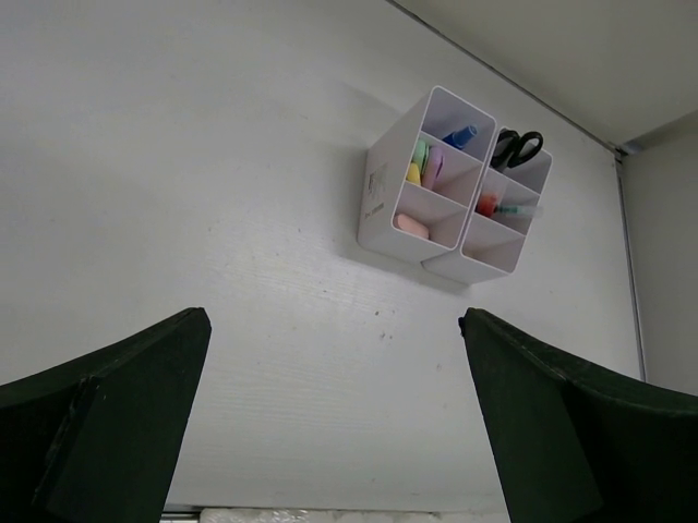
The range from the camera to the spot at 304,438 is 41.8 cm.
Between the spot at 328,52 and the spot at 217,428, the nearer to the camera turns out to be the spot at 217,428.
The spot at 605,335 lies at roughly 72.9 cm from the camera.
